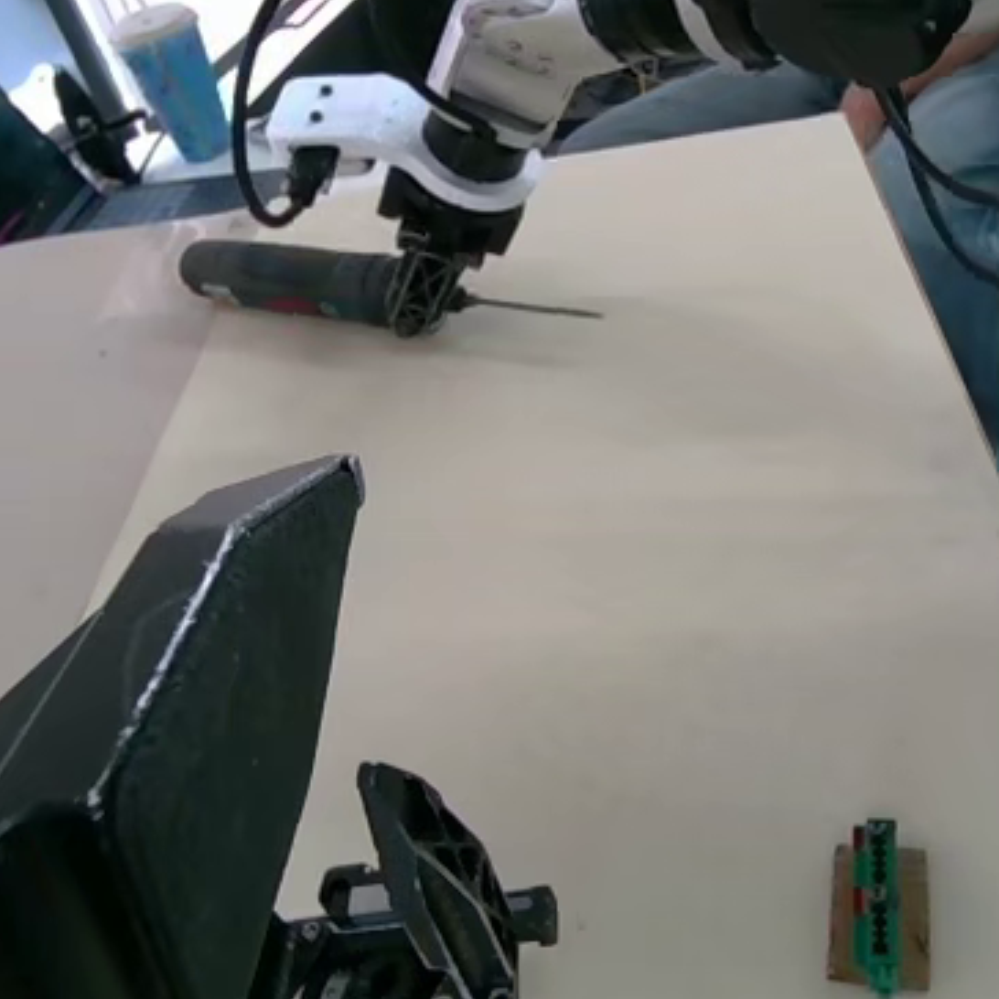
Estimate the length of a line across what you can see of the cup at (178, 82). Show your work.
Real span ≈ 7.2 cm
Endpoints: (147, 99), (210, 67)
Span in the image = √((210 - 147)² + (99 - 67)²) = 71 px
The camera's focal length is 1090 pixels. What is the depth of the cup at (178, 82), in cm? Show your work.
Depth = focal length · real span / span in the image = 1090 · 7.2 / 71 = 110.5 cm
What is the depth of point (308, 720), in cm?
8.7
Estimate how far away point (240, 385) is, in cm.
57.1
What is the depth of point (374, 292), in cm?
55.3
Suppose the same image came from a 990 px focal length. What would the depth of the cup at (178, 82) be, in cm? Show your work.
Depth = focal length · real span / span in the image = 990 · 7.2 / 71 = 100.4 cm
